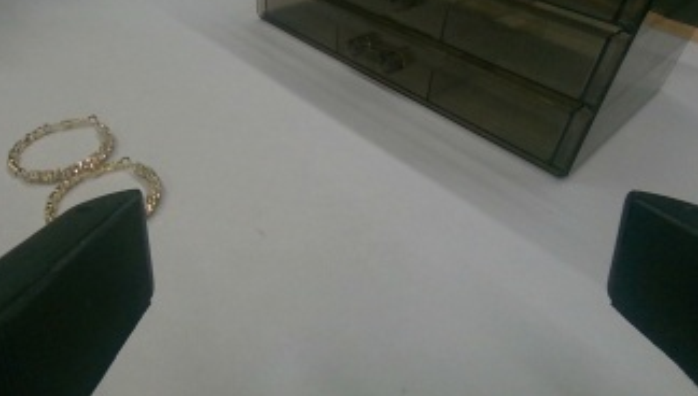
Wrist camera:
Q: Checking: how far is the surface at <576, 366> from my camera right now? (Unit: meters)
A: roughly 0.148 meters
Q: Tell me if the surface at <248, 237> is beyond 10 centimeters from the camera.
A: yes
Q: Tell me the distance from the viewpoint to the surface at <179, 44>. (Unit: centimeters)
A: roughly 29.1 centimeters
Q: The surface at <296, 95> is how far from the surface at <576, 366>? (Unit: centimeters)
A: roughly 18.0 centimeters
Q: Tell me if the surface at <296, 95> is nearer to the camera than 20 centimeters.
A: no
